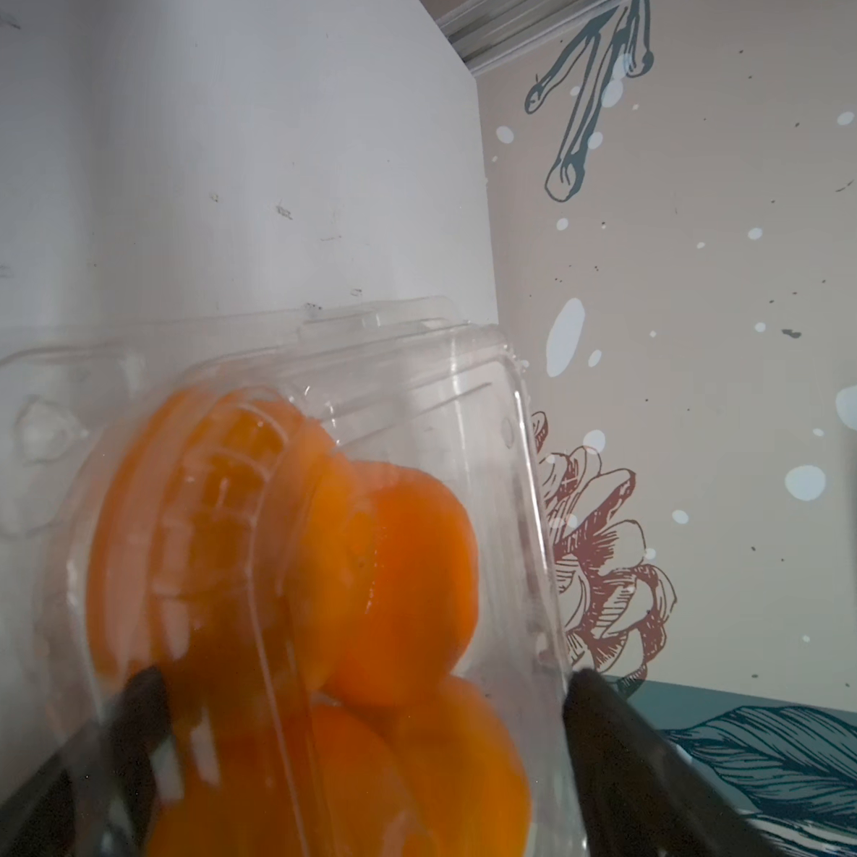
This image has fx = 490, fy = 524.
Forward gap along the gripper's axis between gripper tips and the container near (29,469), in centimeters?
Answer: 4.3 centimeters.
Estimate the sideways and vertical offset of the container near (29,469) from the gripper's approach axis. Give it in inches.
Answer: 3.5 inches to the left; 0.8 inches up.
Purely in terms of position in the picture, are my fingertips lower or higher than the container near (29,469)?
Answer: Lower.
